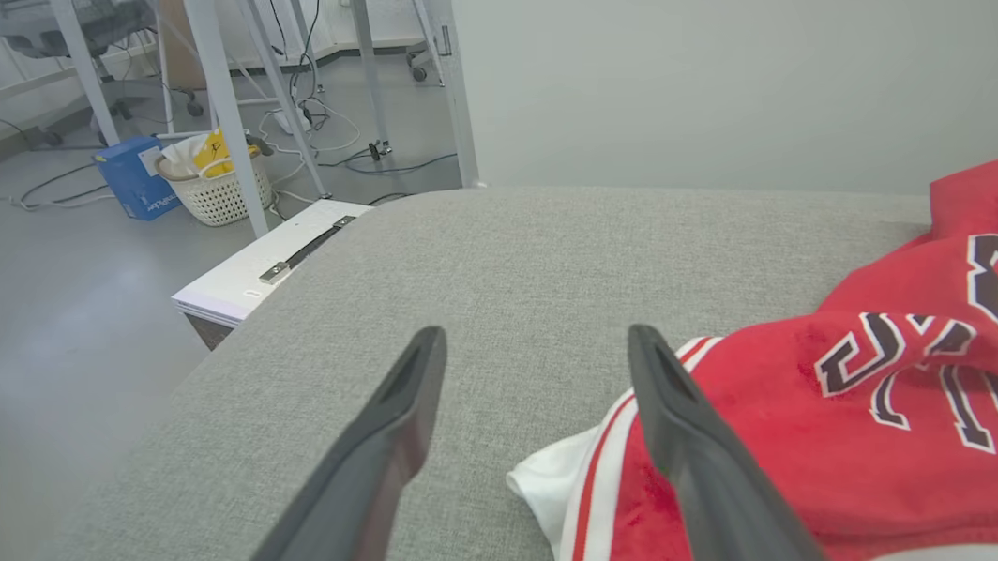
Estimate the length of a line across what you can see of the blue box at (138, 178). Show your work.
Real size: about 22.3 cm
Edges: (123, 142), (155, 218)
Size in the image = sqrt((155 - 123)^2 + (218 - 142)^2) = 82 px
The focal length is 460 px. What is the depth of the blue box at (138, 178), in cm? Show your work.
Depth = focal length * real size / size in the image = 460 * 22.3 / 82 = 125.1 cm
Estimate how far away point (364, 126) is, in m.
1.813
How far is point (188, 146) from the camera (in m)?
1.301
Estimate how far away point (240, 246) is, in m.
1.180
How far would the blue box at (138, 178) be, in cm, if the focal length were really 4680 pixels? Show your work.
Depth = focal length * real size / size in the image = 4680 * 22.3 / 82 = 1272.7 cm
